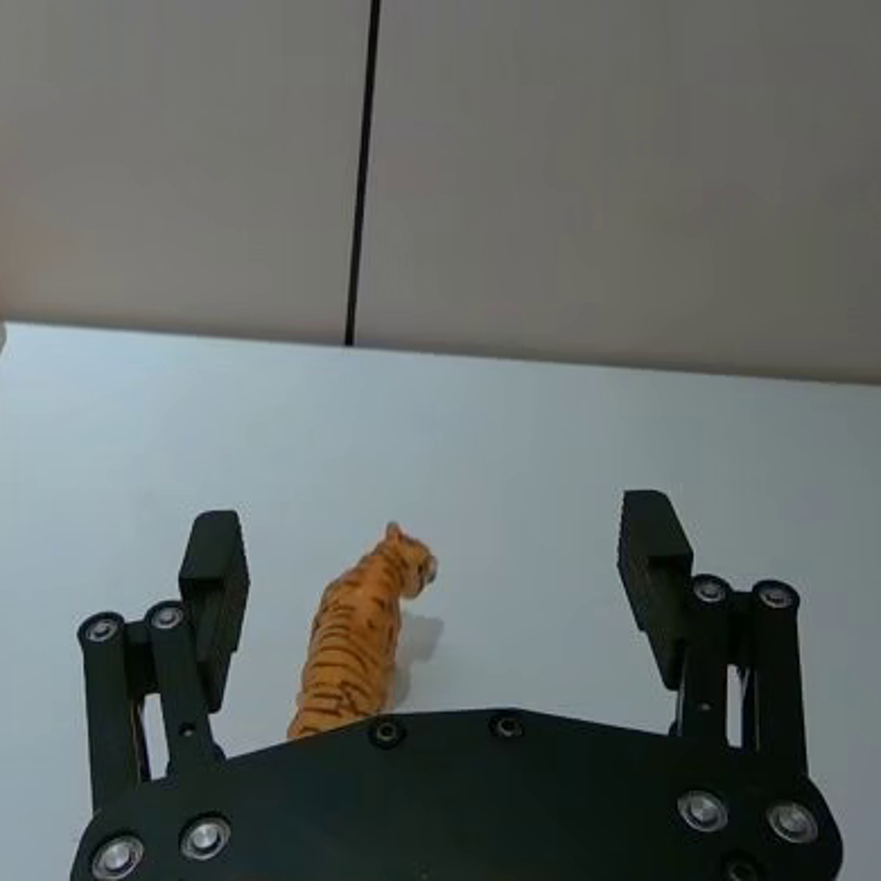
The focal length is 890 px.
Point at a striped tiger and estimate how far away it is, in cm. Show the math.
Position in the image: (360, 638)
Endpoints: (311, 620), (395, 648)
Size in pixels = sqrt((395 - 311)^2 + (648 - 620)^2) = 89 px
Physical size ≈ 2.6 cm
Distance from the camera = focal length * physical size / size in pixels = 890 * 2.6 / 89 = 26.0 cm
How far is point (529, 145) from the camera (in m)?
0.410
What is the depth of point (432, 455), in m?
0.406
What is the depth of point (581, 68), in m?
0.389
